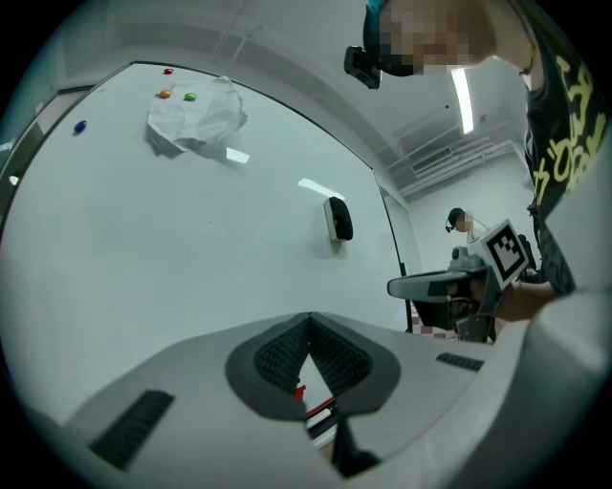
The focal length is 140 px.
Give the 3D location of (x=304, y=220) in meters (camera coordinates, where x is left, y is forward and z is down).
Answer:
(0.006, 0.292, -0.048)

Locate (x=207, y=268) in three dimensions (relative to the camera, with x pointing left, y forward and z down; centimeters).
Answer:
(13.0, 16.5, 3.3)

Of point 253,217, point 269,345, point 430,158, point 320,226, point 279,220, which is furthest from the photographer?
point 430,158

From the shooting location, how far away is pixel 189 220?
0.16m

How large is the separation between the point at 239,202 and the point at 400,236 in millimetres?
2436

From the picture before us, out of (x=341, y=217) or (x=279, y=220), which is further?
(x=341, y=217)

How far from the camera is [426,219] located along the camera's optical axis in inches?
108.23

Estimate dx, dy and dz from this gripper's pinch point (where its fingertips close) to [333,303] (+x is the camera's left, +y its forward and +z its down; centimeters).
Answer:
(-4.4, 16.8, 6.8)

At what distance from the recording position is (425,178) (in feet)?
8.80

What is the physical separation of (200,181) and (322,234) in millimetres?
249

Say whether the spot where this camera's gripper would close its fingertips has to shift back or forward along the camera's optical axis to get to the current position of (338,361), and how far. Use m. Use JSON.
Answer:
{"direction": "back", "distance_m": 0.040}

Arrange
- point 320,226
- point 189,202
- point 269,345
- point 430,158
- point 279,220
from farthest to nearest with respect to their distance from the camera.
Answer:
point 430,158 → point 320,226 → point 279,220 → point 189,202 → point 269,345

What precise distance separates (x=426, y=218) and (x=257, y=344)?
389.4cm

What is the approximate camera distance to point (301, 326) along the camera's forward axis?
93 mm

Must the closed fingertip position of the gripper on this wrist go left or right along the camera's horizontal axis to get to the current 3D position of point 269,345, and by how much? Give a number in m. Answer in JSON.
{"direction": "left", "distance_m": 0.028}

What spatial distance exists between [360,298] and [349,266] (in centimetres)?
8.7

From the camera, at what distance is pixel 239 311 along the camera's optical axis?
175 mm

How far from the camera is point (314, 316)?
98 millimetres

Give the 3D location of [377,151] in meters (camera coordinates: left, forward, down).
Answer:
(-1.554, 2.720, -2.067)

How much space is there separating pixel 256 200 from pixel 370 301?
0.37 m

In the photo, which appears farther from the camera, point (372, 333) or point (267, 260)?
point (267, 260)

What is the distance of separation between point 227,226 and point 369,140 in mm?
3439

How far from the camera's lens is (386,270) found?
1.536ft

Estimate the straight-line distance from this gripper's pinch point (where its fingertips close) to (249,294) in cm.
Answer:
12.2

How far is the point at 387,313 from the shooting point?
0.40m

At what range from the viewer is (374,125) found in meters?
2.19

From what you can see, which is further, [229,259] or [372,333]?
[229,259]
